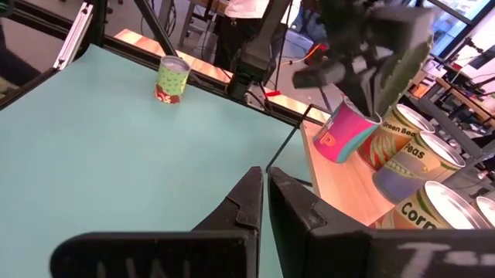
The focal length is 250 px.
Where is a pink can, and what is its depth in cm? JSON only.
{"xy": [345, 133], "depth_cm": 36.2}
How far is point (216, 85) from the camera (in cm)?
69.3
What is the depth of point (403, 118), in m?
0.381
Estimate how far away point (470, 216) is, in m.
0.233
